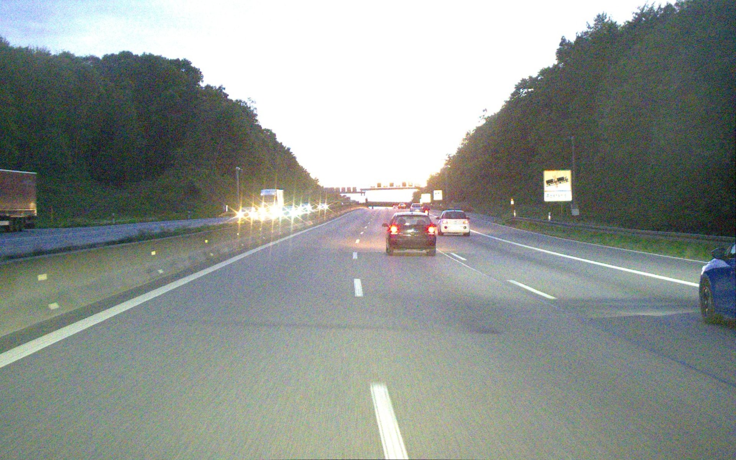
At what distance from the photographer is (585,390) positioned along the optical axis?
37.7ft

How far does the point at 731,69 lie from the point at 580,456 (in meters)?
67.9

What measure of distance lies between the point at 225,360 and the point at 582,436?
5.11m

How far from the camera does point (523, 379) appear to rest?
12132mm

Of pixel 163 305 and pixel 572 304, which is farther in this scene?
pixel 572 304

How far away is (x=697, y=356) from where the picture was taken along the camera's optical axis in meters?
14.3

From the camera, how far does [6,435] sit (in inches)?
344

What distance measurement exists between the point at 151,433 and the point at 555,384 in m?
4.22

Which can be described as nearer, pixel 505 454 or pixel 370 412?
pixel 505 454

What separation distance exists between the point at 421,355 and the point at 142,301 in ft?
27.8

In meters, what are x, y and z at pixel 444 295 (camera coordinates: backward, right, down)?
(-23.76, 1.43, 1.26)

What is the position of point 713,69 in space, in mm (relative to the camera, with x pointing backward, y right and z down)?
(-73443, 19434, -8643)

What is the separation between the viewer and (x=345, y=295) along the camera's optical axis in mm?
23374

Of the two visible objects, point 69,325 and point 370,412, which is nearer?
point 370,412

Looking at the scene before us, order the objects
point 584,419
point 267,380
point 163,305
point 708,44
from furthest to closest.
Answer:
point 708,44 → point 163,305 → point 267,380 → point 584,419

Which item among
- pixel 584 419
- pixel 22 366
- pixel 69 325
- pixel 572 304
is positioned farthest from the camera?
pixel 572 304

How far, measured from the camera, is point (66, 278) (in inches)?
745

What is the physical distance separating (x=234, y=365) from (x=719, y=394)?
463 centimetres

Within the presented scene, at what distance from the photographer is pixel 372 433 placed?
29.7 feet

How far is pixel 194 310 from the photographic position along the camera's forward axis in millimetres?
19656

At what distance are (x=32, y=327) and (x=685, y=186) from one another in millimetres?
66144

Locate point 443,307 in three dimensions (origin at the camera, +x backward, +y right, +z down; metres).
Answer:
(-20.93, 1.24, 1.30)

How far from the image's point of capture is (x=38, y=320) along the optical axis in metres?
16.6
